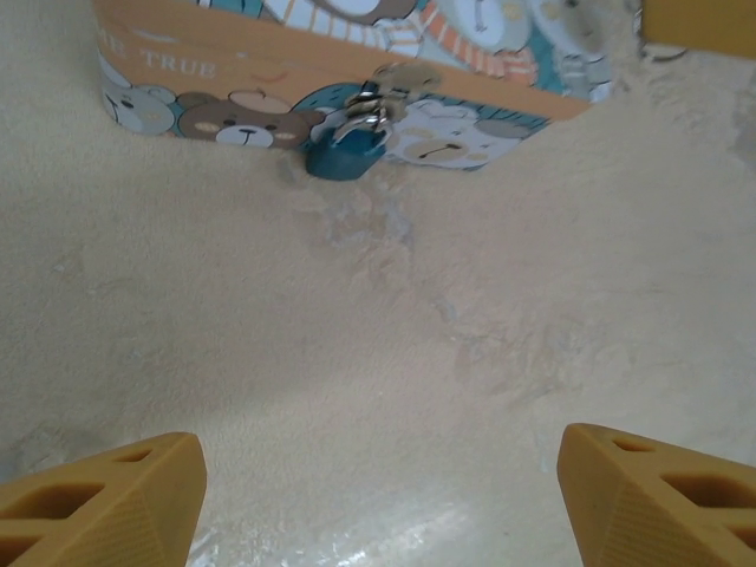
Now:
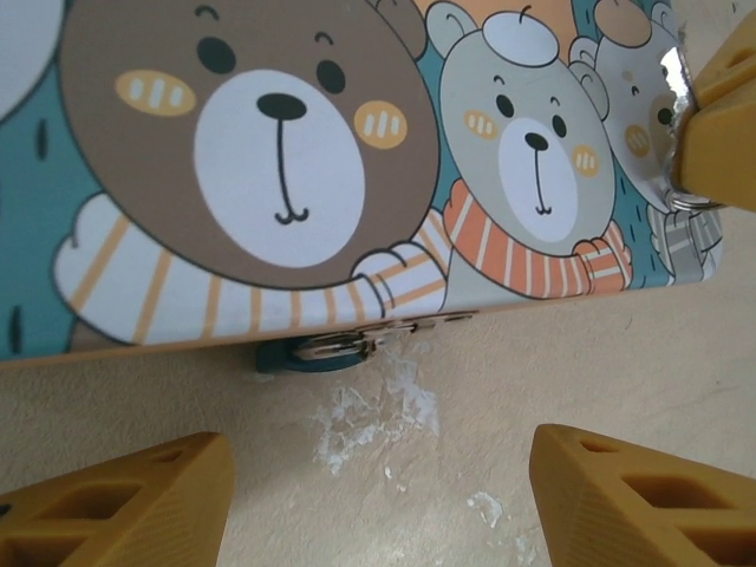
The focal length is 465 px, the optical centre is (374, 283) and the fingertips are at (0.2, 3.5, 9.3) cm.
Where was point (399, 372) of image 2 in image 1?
[385, 201]
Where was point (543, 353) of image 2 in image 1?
[498, 221]
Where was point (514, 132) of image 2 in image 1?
out of view
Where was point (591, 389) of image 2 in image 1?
[537, 255]
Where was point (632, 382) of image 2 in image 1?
[572, 257]
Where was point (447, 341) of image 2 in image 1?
[422, 191]
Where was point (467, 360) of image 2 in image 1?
[437, 208]
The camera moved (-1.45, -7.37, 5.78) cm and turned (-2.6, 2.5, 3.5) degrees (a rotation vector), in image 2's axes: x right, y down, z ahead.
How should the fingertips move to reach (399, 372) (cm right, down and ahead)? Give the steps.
Same point in image 1: (385, 201)
Lens distortion: small
Without the rotation = (385, 201) rotated by (2.6, -2.5, -3.5) degrees = (359, 179)
Disparity in y = 179 - 372 = -193 px
Pixels from centre = 179 - 283 = -104 px
Depth = (focal length · move down - pixels from centre · move ahead) / disparity = (465 · (-7.37) - (-104) · 5.78) / (-193) = (-3427.05 - (-601.12)) / (-193) = -2825.93 / (-193) = 14.6 cm
Right of the camera = (x - centre x) · depth / focal length = (399 - 374) · 14.6 / 465 = 0.8 cm
Down from the camera = (y - centre y) · depth / focal length = (372 - 283) · 14.6 / 465 = 2.8 cm
From the fingertips = (right, down, depth) - fingertips = (0.8, 2.8, 14.6) - (0.2, 3.5, 9.3) = (0.6, -0.7, 5.3) cm
Is that point where the fingertips would close? no
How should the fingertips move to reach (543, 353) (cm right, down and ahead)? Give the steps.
Same point in image 1: (498, 221)
Lens distortion: small
Without the rotation = (498, 221) rotated by (2.6, -2.5, -3.5) degrees = (473, 193)
Disparity in y = 193 - 353 = -160 px
Pixels from centre = 193 - 283 = -90 px
Depth = (focal length · move down - pixels from centre · move ahead) / disparity = (465 · (-7.37) - (-90) · 5.78) / (-160) = (-3427.05 - (-520.2)) / (-160) = -2906.85 / (-160) = 18.2 cm
Right of the camera = (x - centre x) · depth / focal length = (543 - 374) · 18.2 / 465 = 6.6 cm
Down from the camera = (y - centre y) · depth / focal length = (353 - 283) · 18.2 / 465 = 2.7 cm
From the fingertips = (right, down, depth) - fingertips = (6.6, 2.7, 18.2) - (0.2, 3.5, 9.3) = (6.4, -0.8, 8.9) cm
Is that point where the fingertips would close? no
